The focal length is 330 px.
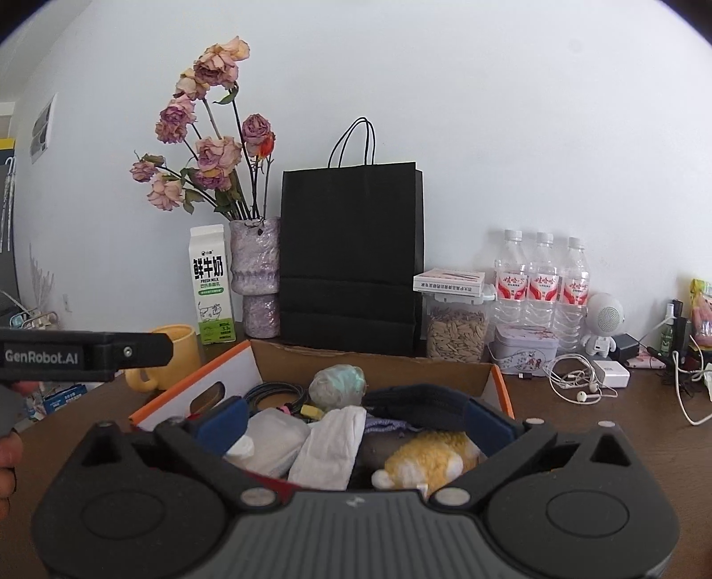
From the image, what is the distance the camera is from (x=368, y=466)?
24.0 cm

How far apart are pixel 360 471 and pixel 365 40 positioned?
2.462 feet

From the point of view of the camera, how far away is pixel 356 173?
0.51 m

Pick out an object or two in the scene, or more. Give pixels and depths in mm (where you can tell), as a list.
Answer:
- dark band (418, 401)
- yellow plush (426, 461): 209 mm

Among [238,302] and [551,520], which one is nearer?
[551,520]

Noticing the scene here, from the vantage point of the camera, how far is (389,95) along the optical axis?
53.7cm

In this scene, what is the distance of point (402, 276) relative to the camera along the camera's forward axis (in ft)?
1.71

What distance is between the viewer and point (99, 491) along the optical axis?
4.5cm

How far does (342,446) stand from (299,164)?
0.58m

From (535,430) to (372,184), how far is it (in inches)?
19.47

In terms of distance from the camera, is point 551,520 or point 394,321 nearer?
point 551,520

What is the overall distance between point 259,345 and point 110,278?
932mm

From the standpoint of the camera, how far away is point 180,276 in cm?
81.5

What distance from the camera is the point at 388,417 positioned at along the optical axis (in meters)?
0.26

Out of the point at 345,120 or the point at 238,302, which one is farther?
the point at 238,302

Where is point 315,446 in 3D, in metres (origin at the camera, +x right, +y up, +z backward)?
(-0.036, -0.109, -0.273)

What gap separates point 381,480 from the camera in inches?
8.22

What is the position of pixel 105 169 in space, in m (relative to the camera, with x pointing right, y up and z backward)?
(-0.897, 0.544, -0.827)
